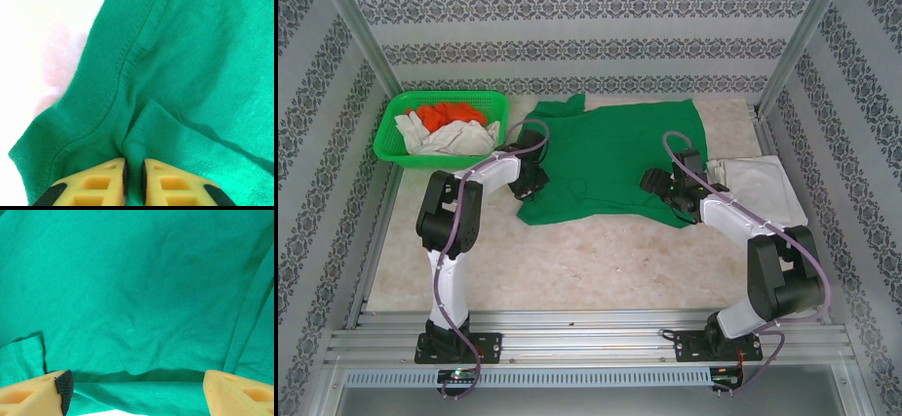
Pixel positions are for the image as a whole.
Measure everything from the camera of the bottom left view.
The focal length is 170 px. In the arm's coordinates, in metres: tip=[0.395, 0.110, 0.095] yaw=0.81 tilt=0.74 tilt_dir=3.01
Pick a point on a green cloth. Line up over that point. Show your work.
Green cloth: pixel (137, 317)
Where the gripper would land: (177, 360)
Offset right in the image ≈ -0.044 m
Offset up in the image ≈ 0.045 m
Image right, in the arm's axes = (cos(yaw), sin(yaw)) = (cos(0.81), sin(0.81)) = (0.689, 0.724)
Image up, in the arm's axes = (-sin(yaw), cos(yaw)) = (-0.724, 0.689)
Move = offset right * image right + offset up * image up = -0.044 * (0.689, 0.724) + 0.045 * (-0.724, 0.689) = (-0.063, -0.001) m
Goal = tip + move = (0.395, 0.110) + (-0.063, -0.001) = (0.332, 0.109) m
Length of the move = sqrt((-0.063)^2 + (-0.001)^2) = 0.063 m
Lined up before moving (within 0.02 m)? 0.063 >= 0.02, so no
